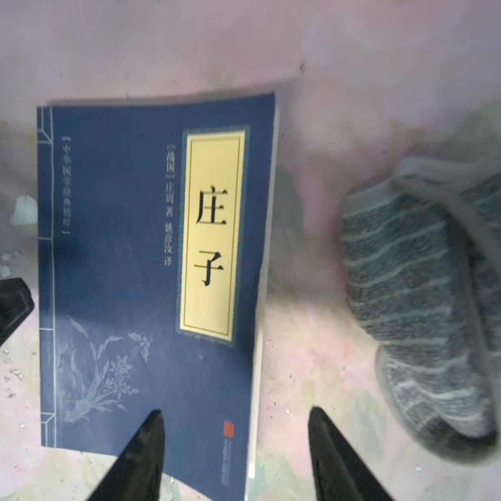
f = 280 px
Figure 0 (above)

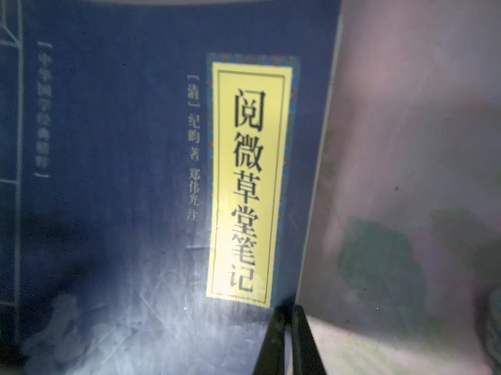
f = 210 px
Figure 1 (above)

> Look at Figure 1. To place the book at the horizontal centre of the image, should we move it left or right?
right
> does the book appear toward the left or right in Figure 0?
left
